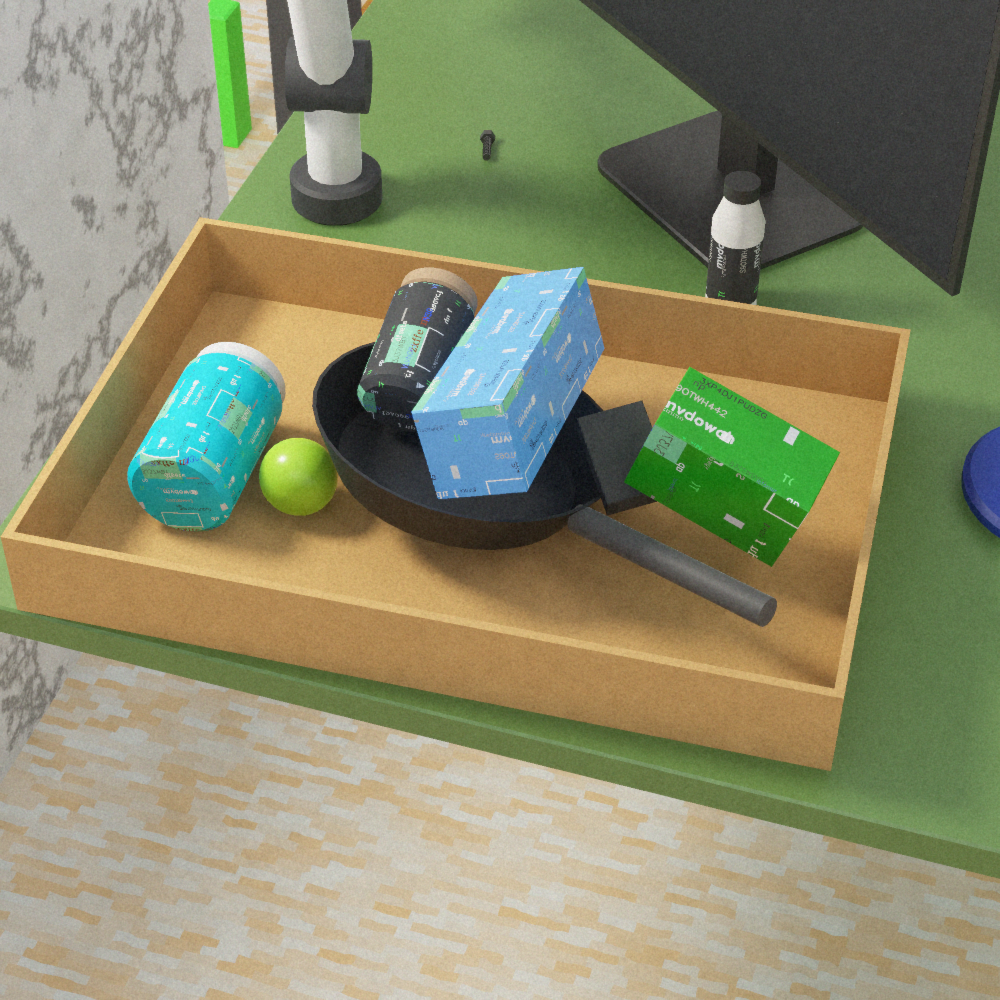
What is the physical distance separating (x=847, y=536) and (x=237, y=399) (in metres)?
0.476

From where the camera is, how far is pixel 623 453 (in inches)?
59.64

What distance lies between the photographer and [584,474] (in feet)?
5.204

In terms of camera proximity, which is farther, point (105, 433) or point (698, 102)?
point (698, 102)

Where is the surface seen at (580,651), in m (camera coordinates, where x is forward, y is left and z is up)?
(1.380, -0.054, -0.102)

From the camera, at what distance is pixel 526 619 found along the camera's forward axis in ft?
4.905

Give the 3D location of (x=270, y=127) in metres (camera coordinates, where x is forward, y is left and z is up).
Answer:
(3.496, 0.392, 0.636)

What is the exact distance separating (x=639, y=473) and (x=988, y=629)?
0.920 feet

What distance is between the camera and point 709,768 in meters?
1.398

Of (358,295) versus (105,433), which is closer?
(105,433)

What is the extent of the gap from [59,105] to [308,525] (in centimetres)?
87.8

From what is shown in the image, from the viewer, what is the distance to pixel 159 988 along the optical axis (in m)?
2.254

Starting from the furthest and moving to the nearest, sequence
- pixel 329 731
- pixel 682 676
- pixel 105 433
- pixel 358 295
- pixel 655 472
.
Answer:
pixel 329 731 > pixel 358 295 > pixel 105 433 > pixel 655 472 > pixel 682 676

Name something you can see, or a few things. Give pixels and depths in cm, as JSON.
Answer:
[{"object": "box", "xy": [615, 452], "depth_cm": 151.6}, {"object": "bottle", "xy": [736, 241], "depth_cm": 169.6}]

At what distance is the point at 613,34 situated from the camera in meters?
2.096

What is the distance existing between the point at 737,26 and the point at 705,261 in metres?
0.204

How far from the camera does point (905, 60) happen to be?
1.592m

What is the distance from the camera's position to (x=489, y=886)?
235.4 cm
